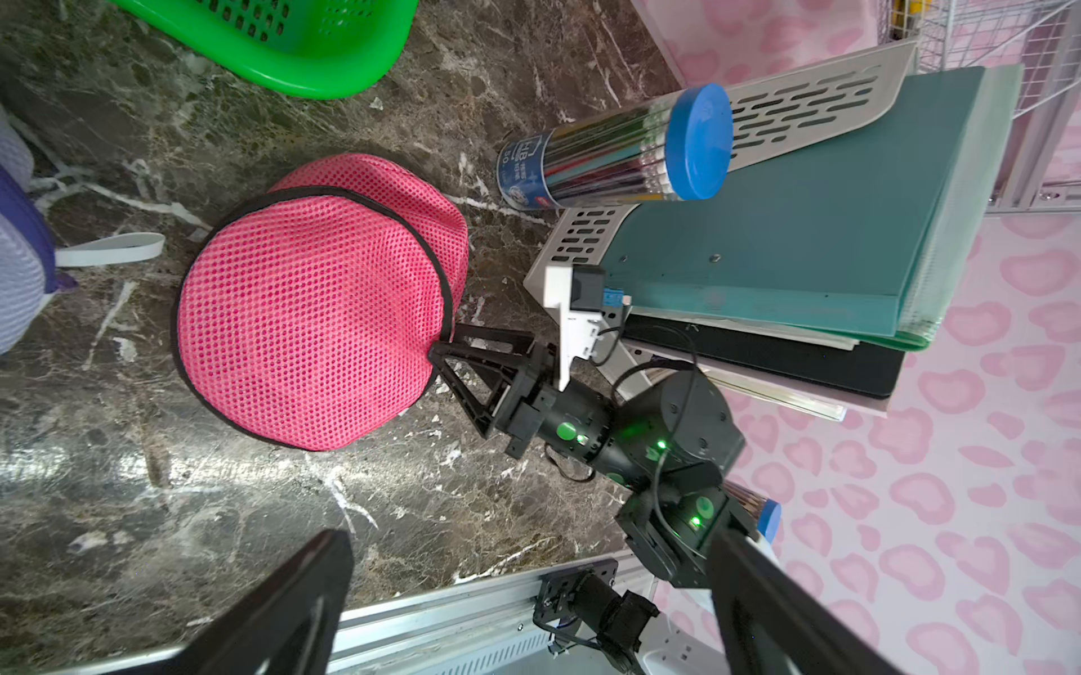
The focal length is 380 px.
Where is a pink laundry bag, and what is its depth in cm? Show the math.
Pixel: (315, 304)
Edges: (253, 434), (393, 163)
Apparent span = √((393 − 253)² + (434 − 163)²) = 305 px
Real span ≈ 21.0 cm
Distance from the camera = focal length × real span / apparent span = 380 × 21.0 / 305 = 26.2 cm
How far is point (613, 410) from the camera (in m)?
0.308
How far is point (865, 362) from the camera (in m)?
0.284
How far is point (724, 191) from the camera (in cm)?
32.9
